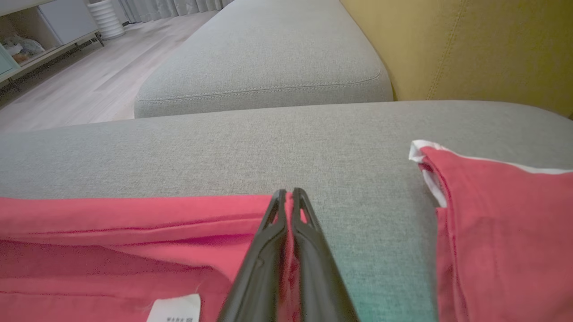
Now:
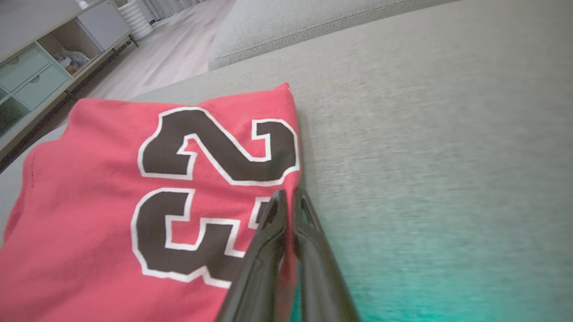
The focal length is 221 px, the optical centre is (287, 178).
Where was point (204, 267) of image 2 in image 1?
out of view
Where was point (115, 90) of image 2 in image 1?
[66, 87]
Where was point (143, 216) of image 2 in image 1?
out of view
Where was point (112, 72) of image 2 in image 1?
[68, 67]
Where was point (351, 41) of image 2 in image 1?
[210, 138]
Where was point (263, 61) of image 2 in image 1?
[142, 135]
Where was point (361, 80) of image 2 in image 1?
[179, 189]
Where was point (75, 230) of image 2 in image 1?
out of view
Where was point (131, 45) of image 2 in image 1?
[97, 43]
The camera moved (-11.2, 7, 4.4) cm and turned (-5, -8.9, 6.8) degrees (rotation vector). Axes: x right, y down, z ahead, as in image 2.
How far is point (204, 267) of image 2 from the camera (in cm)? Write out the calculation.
In image 1: out of view, so can't triangulate
Depth ~ 9.2 cm
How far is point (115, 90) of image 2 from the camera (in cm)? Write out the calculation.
In image 1: (66, 87)
Lens distortion: too large to triangulate
Depth ~ 169.3 cm
